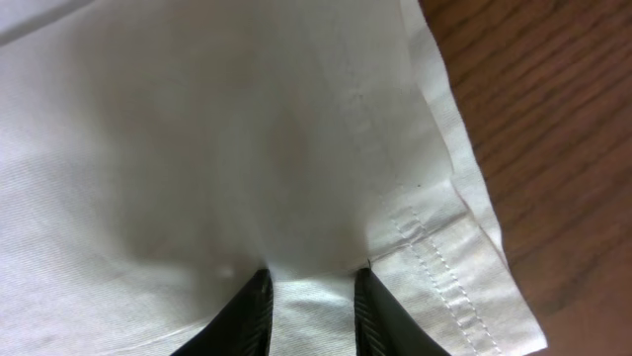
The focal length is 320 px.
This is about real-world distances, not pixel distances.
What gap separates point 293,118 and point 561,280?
3.95 inches

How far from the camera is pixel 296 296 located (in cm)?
9.8

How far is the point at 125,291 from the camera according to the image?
0.095 m

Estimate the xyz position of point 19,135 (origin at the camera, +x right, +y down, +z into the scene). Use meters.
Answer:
(-0.074, -0.010, 0.080)

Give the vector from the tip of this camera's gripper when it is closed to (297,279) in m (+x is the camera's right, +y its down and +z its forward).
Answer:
(-0.004, -0.004, 0.001)

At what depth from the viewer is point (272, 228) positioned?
0.298 feet

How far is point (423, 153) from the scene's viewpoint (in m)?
0.086

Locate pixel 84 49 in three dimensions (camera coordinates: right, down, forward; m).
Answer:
(-0.054, -0.030, 0.075)

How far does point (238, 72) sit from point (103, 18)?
0.106ft

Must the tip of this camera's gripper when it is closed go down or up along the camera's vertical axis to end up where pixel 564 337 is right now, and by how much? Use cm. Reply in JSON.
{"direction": "down", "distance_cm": 2.1}

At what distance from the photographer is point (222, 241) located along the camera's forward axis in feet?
0.300

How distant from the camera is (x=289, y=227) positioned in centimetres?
9.1

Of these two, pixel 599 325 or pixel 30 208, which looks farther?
pixel 599 325

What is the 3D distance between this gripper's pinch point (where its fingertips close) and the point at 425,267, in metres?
0.035

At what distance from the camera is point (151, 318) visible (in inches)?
3.85

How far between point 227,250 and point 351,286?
0.127 ft

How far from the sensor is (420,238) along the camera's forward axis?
0.093 meters

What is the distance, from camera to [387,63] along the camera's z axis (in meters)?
0.079

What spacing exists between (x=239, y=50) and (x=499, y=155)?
7.4cm

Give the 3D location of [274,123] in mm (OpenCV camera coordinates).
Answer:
(-10, -14, 82)

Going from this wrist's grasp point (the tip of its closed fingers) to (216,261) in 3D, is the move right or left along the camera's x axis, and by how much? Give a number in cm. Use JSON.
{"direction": "left", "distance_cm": 2.8}

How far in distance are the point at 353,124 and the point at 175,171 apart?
0.048 meters

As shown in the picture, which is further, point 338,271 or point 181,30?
point 338,271

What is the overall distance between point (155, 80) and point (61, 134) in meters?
0.028
